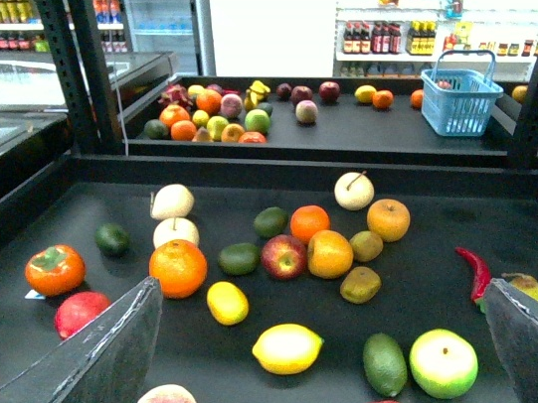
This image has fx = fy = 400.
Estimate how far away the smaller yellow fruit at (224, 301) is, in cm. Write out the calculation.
Real size ≈ 7.7 cm
Endpoints: (210, 287), (243, 320)
Size in pixels = √((243 − 210)² + (320 − 287)²) = 47 px
Depth = focal length × real size ÷ size in pixels = 400 × 7.7 ÷ 47 = 65.5 cm
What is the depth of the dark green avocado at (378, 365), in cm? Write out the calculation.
Real size ≈ 5.5 cm
Endpoints: (364, 368), (404, 361)
Size in pixels = √((404 − 364)² + (368 − 361)²) = 41 px
Depth = focal length × real size ÷ size in pixels = 400 × 5.5 ÷ 41 = 53.7 cm
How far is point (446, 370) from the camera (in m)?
0.502
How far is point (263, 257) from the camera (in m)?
0.723
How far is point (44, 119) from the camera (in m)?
1.067
